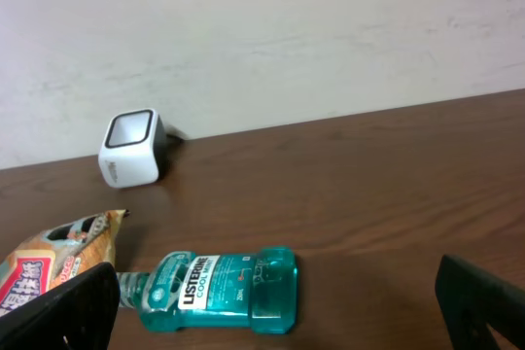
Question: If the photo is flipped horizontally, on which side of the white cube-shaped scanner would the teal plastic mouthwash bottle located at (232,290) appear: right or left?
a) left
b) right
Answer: a)

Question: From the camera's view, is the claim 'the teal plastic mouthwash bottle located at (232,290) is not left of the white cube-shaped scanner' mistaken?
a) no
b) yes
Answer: a)

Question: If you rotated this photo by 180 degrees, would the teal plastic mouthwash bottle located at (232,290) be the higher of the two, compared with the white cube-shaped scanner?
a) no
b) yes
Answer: b)

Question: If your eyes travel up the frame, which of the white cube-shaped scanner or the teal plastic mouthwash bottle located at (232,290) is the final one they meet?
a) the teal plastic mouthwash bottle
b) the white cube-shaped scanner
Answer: b)

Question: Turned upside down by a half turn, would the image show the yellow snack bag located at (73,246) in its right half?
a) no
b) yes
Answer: b)

